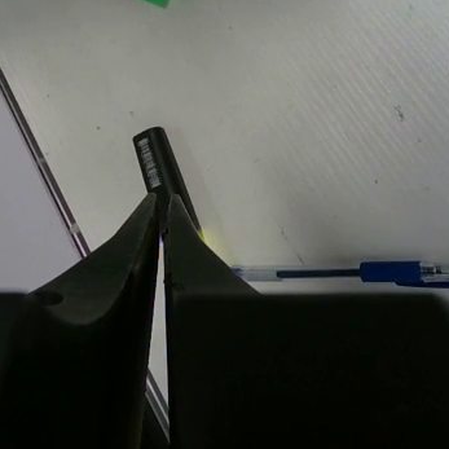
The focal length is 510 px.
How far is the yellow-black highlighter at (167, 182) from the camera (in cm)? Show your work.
Real size ≈ 2.5 cm
Endpoints: (146, 190), (181, 177)
Size in pixels = √((181 - 146)² + (190 - 177)²) = 37 px
Distance = focal length × real size / size in pixels = 510 × 2.5 / 37 = 34.5 cm
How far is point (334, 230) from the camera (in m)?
0.276
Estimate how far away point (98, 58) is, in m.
0.367
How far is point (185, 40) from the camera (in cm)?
32.0
